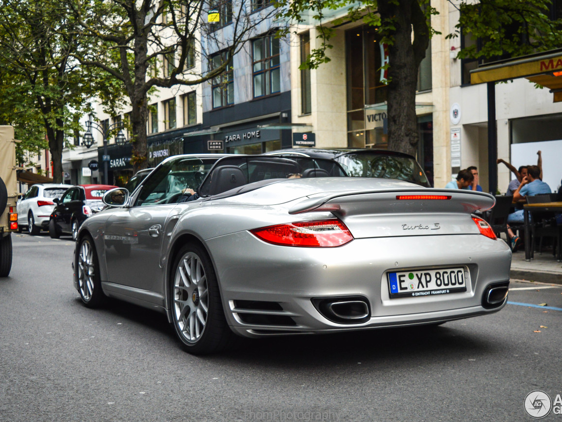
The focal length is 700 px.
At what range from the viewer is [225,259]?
14.6 feet

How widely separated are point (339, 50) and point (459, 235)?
2335 centimetres

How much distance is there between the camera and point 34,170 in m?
73.4

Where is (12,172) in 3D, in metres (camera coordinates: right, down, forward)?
(-4.26, -0.61, 11.20)

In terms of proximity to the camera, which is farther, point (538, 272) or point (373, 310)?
point (538, 272)

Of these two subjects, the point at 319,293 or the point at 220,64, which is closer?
the point at 319,293

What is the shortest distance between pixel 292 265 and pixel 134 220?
2.30m

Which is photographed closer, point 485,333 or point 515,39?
point 485,333

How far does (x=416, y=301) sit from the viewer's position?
169 inches

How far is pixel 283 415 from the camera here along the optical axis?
3.53 m

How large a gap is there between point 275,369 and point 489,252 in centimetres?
159

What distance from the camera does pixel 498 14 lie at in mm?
15076

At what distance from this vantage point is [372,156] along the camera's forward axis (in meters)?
8.47

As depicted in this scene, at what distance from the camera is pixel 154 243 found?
552 cm

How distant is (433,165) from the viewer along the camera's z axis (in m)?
22.2

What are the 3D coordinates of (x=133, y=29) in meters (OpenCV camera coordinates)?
(-4.52, -5.57, 21.66)

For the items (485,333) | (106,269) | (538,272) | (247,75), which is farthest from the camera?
(247,75)

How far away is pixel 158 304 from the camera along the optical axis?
5.46m

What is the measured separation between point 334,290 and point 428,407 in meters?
0.84

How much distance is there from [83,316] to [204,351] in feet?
7.73

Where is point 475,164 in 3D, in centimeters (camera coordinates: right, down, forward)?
(592, -142, 2143)

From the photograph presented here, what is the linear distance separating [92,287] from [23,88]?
1000 inches

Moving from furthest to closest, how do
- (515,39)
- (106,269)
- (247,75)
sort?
(247,75) > (515,39) > (106,269)
